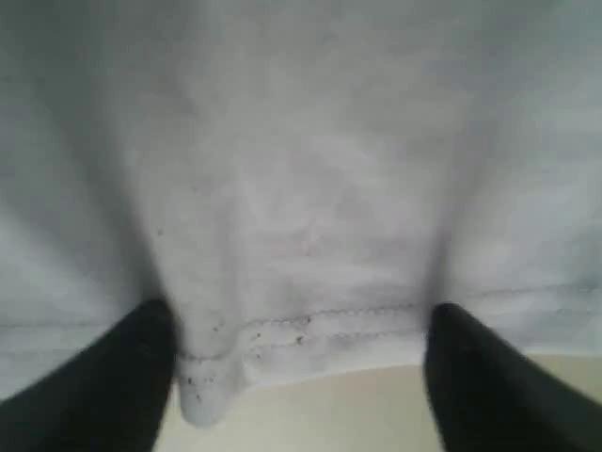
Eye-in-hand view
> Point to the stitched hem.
column 329, row 325
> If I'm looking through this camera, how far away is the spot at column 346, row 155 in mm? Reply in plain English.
I'd say 115 millimeters.
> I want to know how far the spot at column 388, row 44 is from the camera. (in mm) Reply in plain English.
108 millimeters from the camera.
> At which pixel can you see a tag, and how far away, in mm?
No tag in view, so I can't say.
